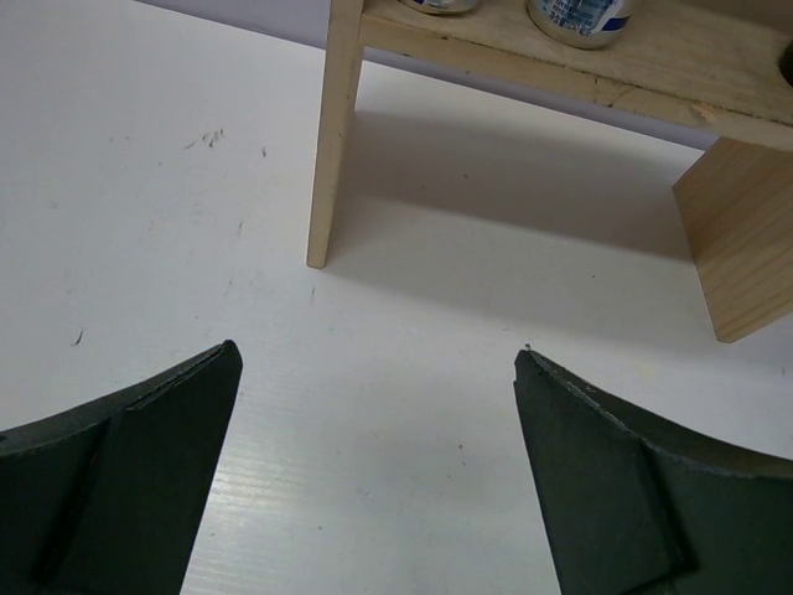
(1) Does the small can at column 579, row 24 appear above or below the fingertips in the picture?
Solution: above
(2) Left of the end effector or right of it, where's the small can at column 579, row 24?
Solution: right
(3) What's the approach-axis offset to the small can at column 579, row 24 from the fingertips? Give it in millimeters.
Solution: 171
